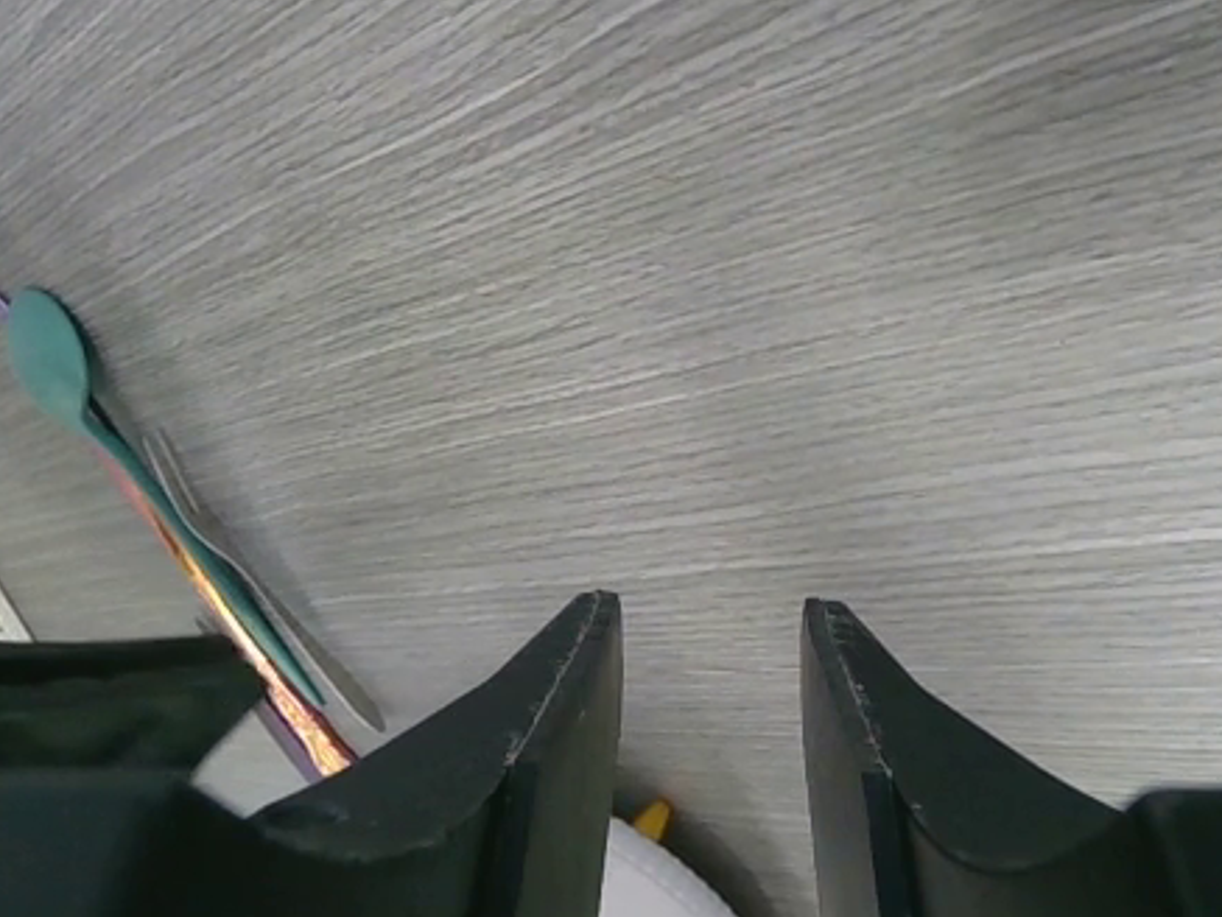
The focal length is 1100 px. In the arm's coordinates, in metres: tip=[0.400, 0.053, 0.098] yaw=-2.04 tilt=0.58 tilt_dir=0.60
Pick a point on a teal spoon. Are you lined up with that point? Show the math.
Teal spoon: at (48, 353)
Spot straight below the gripper: (928, 366)
Gap right in the picture ≈ -0.290 m
Gap up in the picture ≈ -0.070 m
Picture right, in the arm's axes = (cos(yaw), sin(yaw)) = (cos(-2.04), sin(-2.04)) = (-0.452, -0.892)
Picture up, in the arm's axes = (-sin(yaw), cos(yaw)) = (0.892, -0.452)
Move = gap right × picture right + gap up × picture up = -0.290 × (-0.452, -0.892) + (-0.070) × (0.892, -0.452) = (0.069, 0.290) m
New position = tip + move = (0.400, 0.053) + (0.069, 0.290) = (0.469, 0.343) m
Length of the move = √(0.069² + 0.290²) = 0.298 m
Lined up (within 0.02 m)? 0.298 ≥ 0.02, so no
